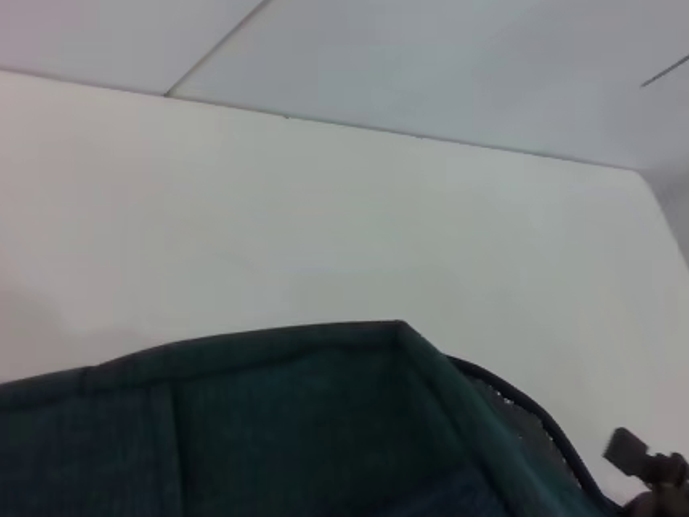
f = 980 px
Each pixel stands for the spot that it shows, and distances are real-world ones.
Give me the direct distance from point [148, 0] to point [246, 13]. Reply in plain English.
The distance is about 5.3 centimetres.
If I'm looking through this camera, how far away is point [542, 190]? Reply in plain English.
Depth: 79.6 centimetres.
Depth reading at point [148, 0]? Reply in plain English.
Maybe 44.2 centimetres.
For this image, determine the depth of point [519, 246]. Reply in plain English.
73.1 centimetres from the camera.
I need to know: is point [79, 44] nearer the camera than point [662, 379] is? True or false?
true
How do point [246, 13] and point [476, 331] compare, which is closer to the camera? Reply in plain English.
Point [246, 13] is closest.
